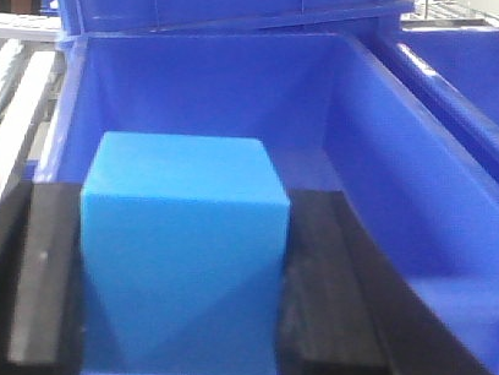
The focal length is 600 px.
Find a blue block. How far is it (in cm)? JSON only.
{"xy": [186, 212], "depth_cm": 9.7}
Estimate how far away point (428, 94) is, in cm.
62.5
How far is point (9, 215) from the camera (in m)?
0.100
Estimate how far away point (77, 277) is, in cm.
9.5
